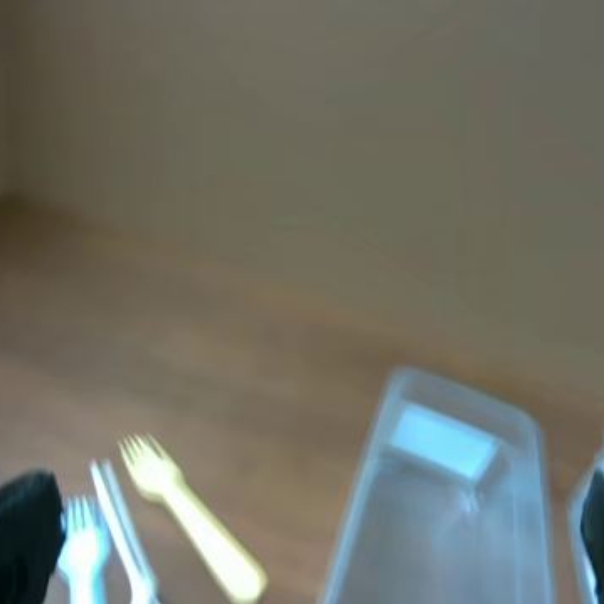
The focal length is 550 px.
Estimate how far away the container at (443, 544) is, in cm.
46.3
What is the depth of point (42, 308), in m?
0.577
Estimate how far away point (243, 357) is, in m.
0.592
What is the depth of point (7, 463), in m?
0.422
